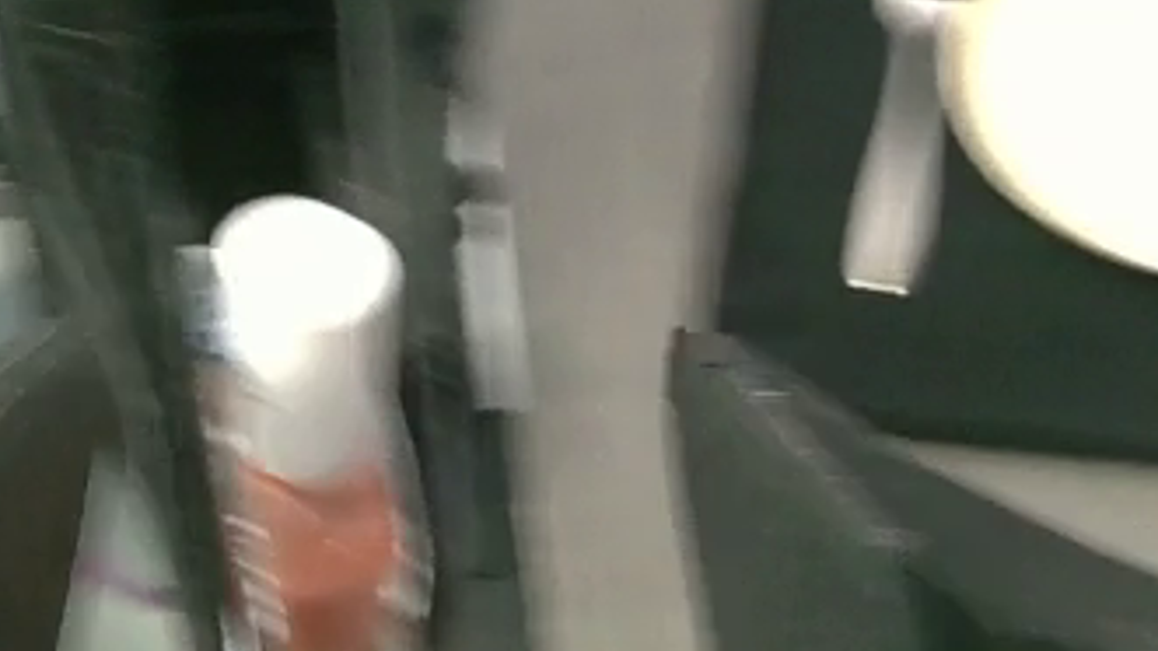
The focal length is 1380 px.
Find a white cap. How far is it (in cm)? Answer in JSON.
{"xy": [309, 278], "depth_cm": 13.7}
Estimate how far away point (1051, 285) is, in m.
0.518
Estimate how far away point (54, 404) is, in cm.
12.7
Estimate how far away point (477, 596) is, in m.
0.521
